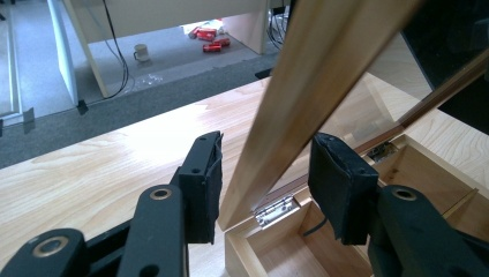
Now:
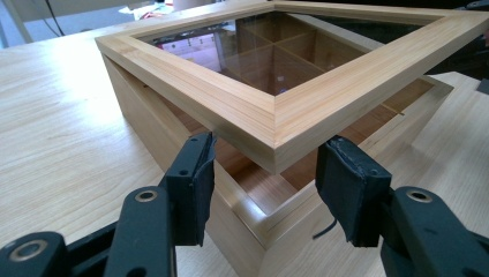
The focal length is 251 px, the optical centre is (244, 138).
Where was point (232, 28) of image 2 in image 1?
hidden
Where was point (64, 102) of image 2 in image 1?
hidden
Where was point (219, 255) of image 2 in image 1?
out of view
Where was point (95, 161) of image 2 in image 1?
out of view
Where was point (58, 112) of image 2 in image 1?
hidden
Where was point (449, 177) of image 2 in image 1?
out of view
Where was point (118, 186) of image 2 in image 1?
out of view
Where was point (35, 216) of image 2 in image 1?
out of view
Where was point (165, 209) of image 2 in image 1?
on the gripper
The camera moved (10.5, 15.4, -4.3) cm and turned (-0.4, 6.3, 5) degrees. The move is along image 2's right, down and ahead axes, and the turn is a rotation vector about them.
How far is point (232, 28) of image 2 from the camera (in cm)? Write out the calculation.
In image 1: hidden, so can't triangulate
Depth by eye ≈ 29.8 cm
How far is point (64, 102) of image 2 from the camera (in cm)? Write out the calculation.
In image 1: hidden, so can't triangulate
Depth by eye ≈ 29.0 cm
